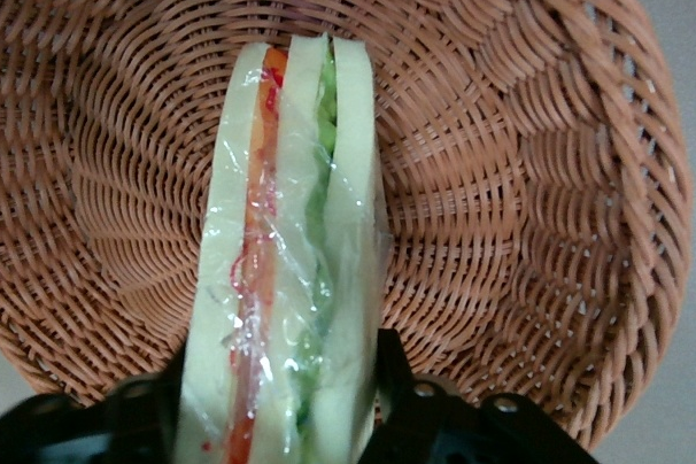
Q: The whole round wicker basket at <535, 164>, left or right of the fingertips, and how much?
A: Roughly 3.4 inches right.
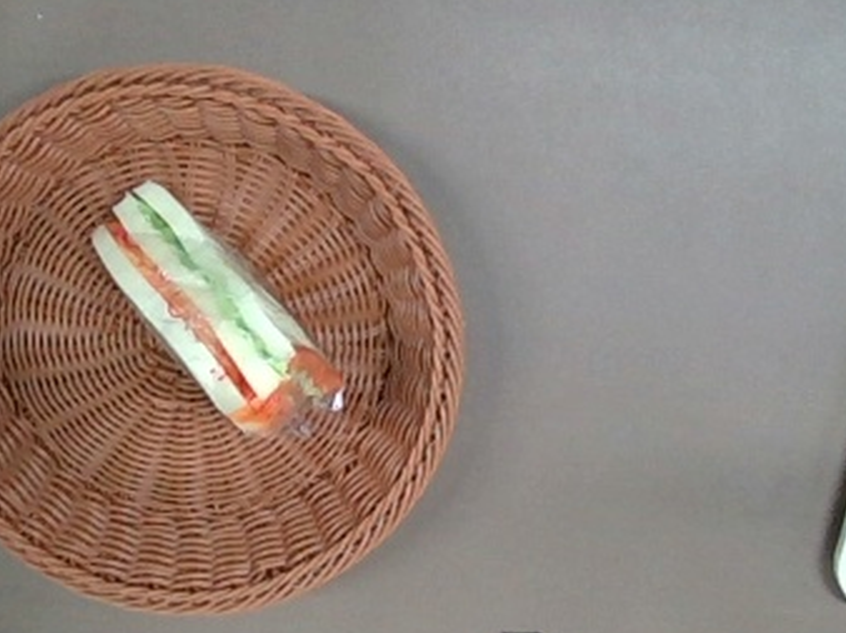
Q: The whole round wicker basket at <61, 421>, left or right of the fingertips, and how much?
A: Roughly 5.8 inches left.
